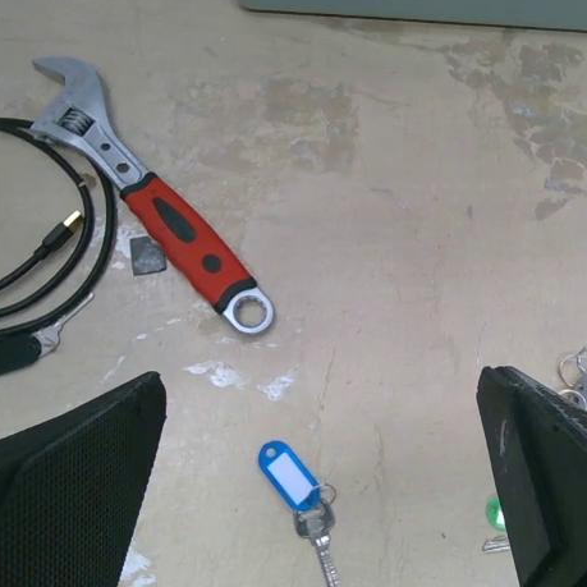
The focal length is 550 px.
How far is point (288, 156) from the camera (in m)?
0.41
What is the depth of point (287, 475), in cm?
34.5
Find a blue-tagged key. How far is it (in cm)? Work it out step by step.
Location: (285, 471)
Opposite edges: (264, 445), (313, 505)
Size in pixels = sqrt((313 - 264)^2 + (505 - 445)^2) = 77 px
True size: about 4.9 cm
Depth = focal length * true size / size in pixels = 550 * 4.9 / 77 = 35.0 cm
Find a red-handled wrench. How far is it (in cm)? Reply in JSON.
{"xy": [74, 123], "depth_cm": 38.3}
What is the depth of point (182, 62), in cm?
42.6
